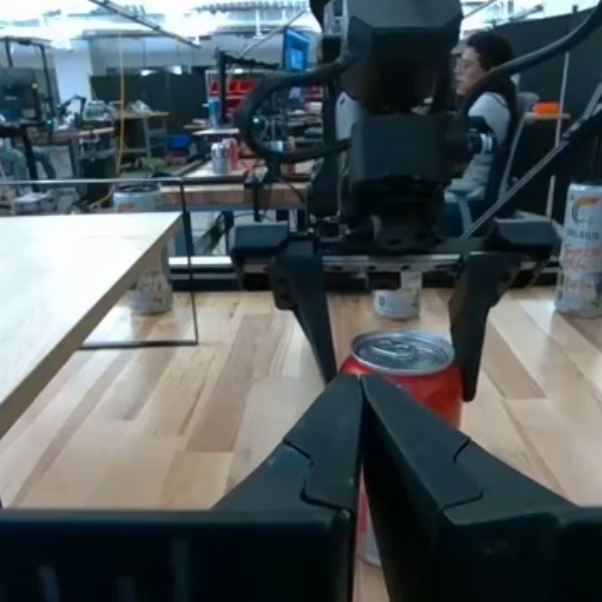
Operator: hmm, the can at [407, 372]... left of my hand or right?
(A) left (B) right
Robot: B
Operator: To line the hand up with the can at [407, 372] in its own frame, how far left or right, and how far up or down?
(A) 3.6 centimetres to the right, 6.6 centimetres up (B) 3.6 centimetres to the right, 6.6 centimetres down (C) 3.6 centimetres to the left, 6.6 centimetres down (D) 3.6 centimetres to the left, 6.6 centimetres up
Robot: B
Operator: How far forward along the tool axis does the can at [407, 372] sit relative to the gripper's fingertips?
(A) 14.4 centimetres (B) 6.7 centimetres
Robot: A
